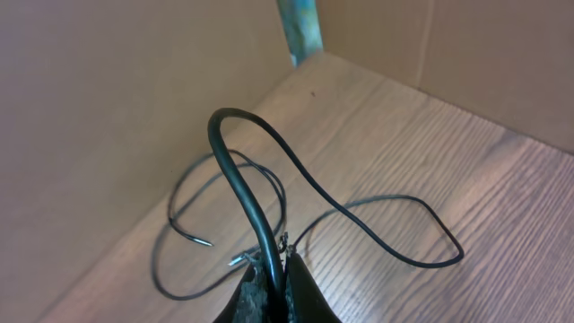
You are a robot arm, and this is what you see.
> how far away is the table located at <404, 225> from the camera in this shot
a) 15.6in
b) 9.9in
a
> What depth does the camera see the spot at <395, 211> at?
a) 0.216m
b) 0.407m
b
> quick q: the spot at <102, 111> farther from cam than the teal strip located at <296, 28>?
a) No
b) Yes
a
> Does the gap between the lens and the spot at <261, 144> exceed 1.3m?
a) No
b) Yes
a
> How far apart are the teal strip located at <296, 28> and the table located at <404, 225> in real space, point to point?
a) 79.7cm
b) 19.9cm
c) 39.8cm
c
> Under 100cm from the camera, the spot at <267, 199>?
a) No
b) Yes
b
